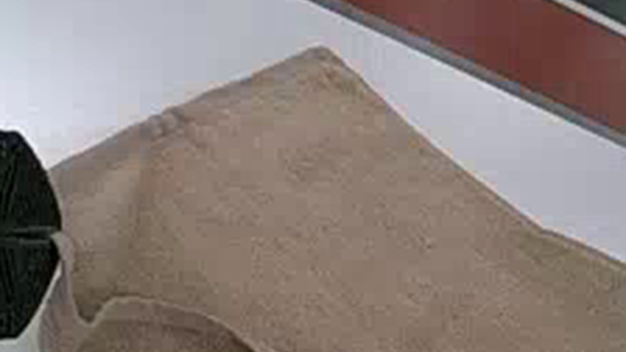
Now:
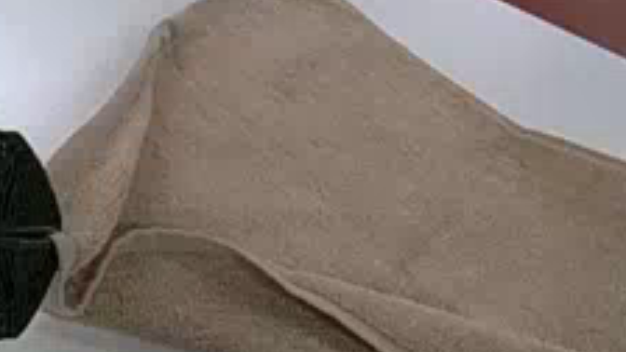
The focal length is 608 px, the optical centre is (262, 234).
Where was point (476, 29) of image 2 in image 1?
[498, 127]
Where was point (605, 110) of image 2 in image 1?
out of view
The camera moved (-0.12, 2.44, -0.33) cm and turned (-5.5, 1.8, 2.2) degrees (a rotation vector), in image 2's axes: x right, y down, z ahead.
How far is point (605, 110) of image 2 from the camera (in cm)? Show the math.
Same point in image 1: out of view, so can't triangulate
Estimated depth ≈ 46.9 cm
